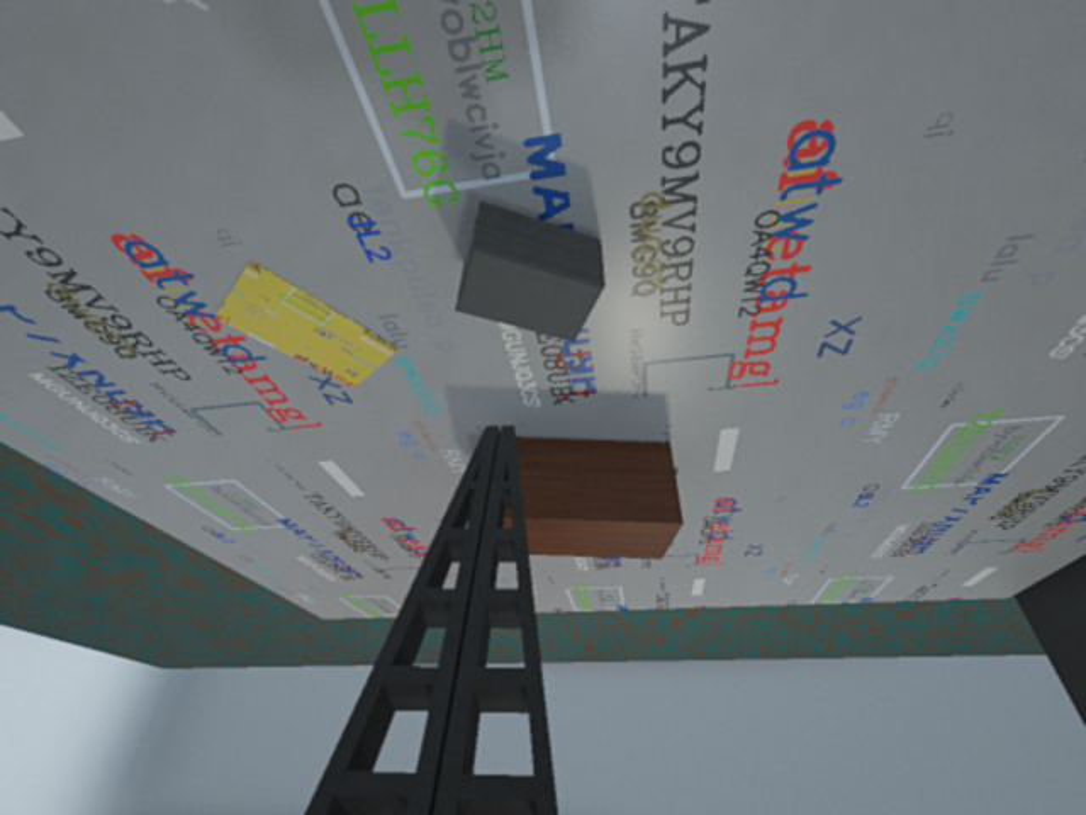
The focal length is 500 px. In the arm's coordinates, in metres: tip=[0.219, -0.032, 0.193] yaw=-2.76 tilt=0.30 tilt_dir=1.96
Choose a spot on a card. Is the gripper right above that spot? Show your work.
Card: pixel (302, 326)
Spot straight below the gripper: (520, 205)
Error right in the image: about -0.129 m
Error up in the image: about -0.070 m
Image right, in the arm's axes = (cos(yaw), sin(yaw)) = (cos(-2.76), sin(-2.76)) = (-0.928, -0.372)
Image up, in the arm's axes = (-sin(yaw), cos(yaw)) = (0.372, -0.928)
Move = error right * image right + error up * image up = -0.129 * (-0.928, -0.372) + (-0.070) * (0.372, -0.928) = (0.094, 0.113) m
New position = tip + move = (0.219, -0.032) + (0.094, 0.113) = (0.313, 0.081) m
Distance to move = sqrt(0.094^2 + 0.113^2) = 0.147 m
Lined up (within 0.02 m)? 0.147 >= 0.02, so no
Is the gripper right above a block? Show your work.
Block: pixel (530, 274)
Spot straight below the gripper: (520, 205)
Error right in the image: about 0.005 m
Error up in the image: about -0.009 m
Image right, in the arm's axes = (cos(yaw), sin(yaw)) = (cos(-2.76), sin(-2.76)) = (-0.928, -0.372)
Image up, in the arm's axes = (-sin(yaw), cos(yaw)) = (0.372, -0.928)
Move = error right * image right + error up * image up = 0.005 * (-0.928, -0.372) + (-0.009) * (0.372, -0.928) = (-0.008, 0.006) m
New position = tip + move = (0.219, -0.032) + (-0.008, 0.006) = (0.211, -0.026) m
Distance to move = sqrt((-0.008)^2 + 0.006^2) = 0.010 m
Lined up (within 0.02 m)? 0.010 < 0.02, so yes
